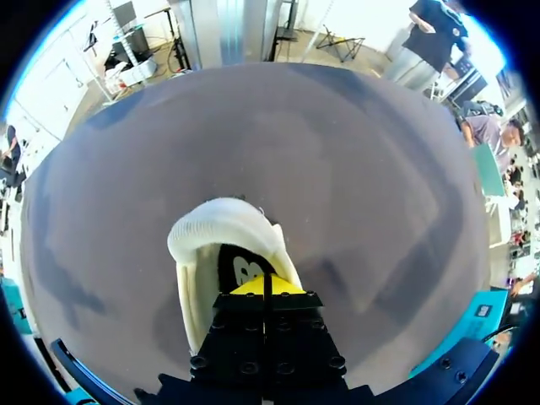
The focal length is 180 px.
[request] does the surface at 405,213 sit closer to the lens than the surface at 141,305 does
A. No
B. Yes
[reply] A. No
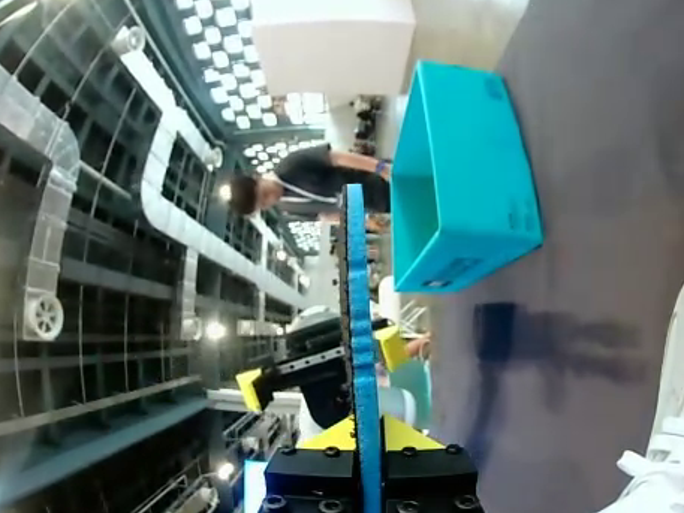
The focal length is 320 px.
[request] does the surface at 207,476 sit closer to the lens than the surface at 503,432 does
A. Yes
B. No
[reply] B. No
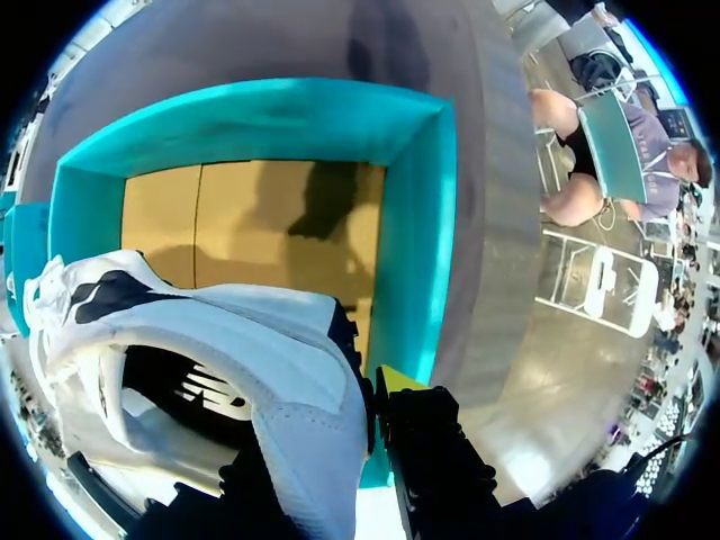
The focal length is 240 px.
[request] does the brown cardboard floor near 259,214 sit closer to the lens than the white shoe near 226,338 does
A. Yes
B. No
[reply] B. No
